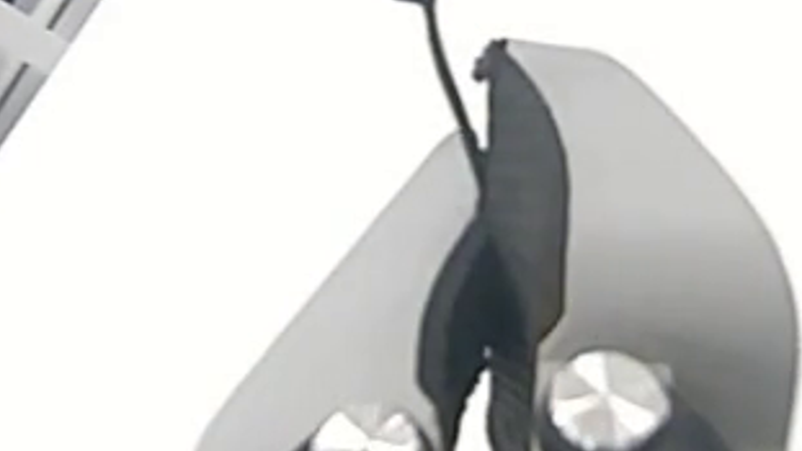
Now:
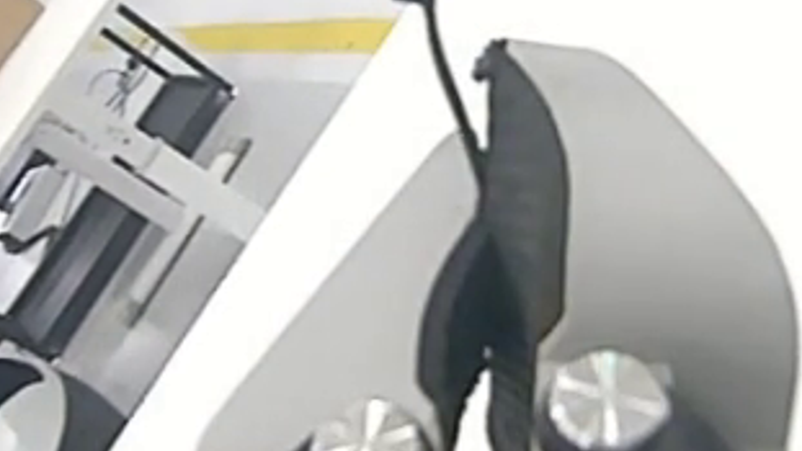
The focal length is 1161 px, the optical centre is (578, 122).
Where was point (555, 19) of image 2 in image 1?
out of view
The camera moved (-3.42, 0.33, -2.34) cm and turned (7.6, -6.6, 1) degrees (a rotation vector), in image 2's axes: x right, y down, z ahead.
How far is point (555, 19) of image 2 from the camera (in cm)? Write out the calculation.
Match in image 1: out of view, so can't triangulate
Depth ≈ 66.6 cm
